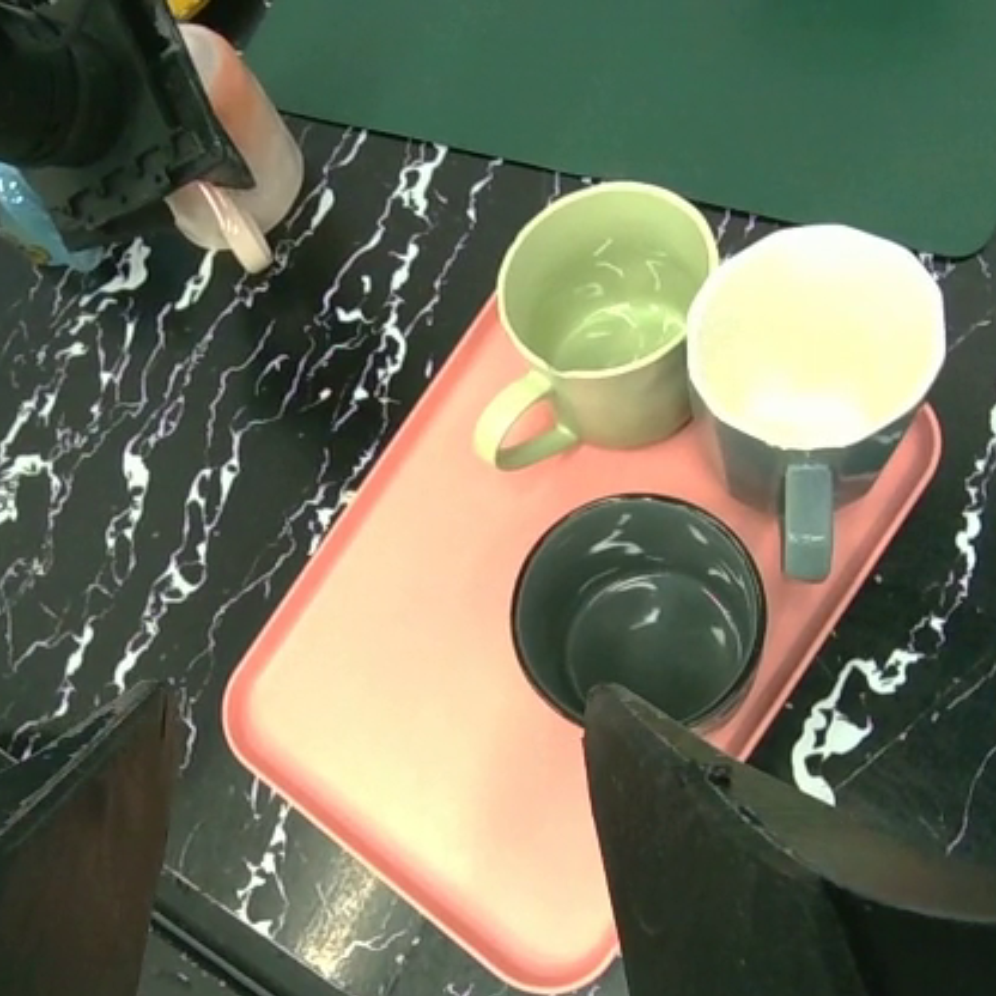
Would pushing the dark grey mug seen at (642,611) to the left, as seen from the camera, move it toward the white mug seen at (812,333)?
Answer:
no
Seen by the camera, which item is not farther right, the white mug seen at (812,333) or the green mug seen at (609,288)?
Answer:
the green mug
